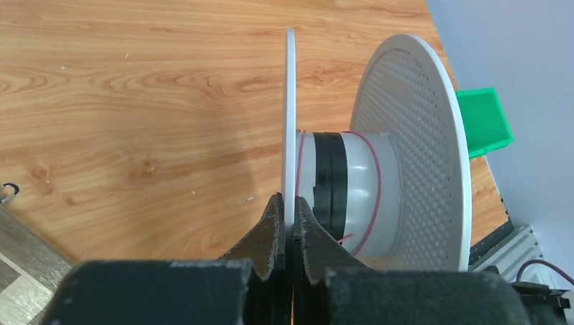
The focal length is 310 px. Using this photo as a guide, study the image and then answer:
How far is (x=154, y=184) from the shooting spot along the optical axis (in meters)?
0.339

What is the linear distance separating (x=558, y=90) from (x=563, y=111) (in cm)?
4.5

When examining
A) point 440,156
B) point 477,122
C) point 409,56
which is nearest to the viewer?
point 440,156

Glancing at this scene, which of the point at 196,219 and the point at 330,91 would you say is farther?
the point at 330,91

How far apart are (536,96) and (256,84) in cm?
63.0

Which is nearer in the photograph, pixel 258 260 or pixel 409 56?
pixel 258 260

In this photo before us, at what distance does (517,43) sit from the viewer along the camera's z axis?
2.208ft

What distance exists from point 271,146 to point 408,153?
283mm

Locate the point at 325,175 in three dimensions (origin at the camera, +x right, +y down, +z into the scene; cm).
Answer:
(2.1, 0.7, 16.9)

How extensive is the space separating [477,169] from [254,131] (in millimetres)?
529

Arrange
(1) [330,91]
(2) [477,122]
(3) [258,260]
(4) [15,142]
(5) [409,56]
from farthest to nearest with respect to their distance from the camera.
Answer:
1. (2) [477,122]
2. (1) [330,91]
3. (4) [15,142]
4. (5) [409,56]
5. (3) [258,260]

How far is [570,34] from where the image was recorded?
60.1cm

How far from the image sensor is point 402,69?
16.2 centimetres

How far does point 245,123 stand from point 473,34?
65.5cm

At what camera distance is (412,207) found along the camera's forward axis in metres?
0.149

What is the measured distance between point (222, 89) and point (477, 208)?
22.15 inches

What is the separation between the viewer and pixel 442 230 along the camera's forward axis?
0.398 feet

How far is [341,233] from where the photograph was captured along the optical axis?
168 millimetres

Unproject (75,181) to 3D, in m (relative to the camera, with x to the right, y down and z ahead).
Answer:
(-0.206, 0.019, 0.304)

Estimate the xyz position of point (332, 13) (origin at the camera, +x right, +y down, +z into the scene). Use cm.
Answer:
(8.1, -26.7, 55.8)

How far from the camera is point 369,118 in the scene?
0.210 metres

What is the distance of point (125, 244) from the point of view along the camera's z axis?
0.310m

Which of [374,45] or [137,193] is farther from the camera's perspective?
[374,45]
